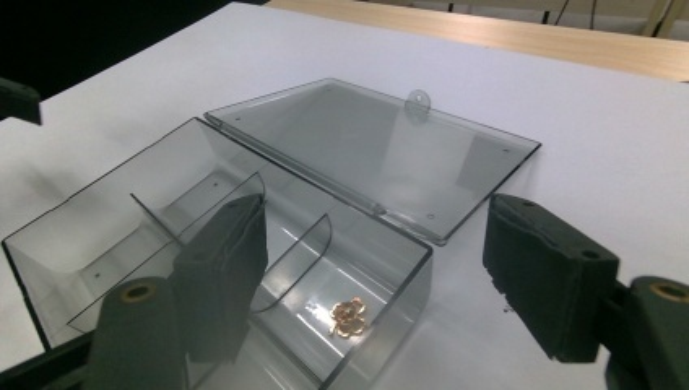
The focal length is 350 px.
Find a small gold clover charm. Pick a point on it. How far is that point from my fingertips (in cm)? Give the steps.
Where the fingertips would meet: at (371, 215), depth ≈ 11.2 cm
Small gold clover charm: at (350, 316), depth ≈ 16.8 cm
Ahead = object depth - fingertip depth = 16.8 - 11.2 = 5.6 cm
Right of the fingertips ≈ -0.6 cm
Down from the fingertips ≈ 5.1 cm
Total distance = √(ahead² + right² + down²) = √(5.6² + (-0.6)² + 5.1²) = 7.6 cm
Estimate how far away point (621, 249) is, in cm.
16.7
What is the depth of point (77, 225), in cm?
20.3
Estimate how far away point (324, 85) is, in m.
0.316
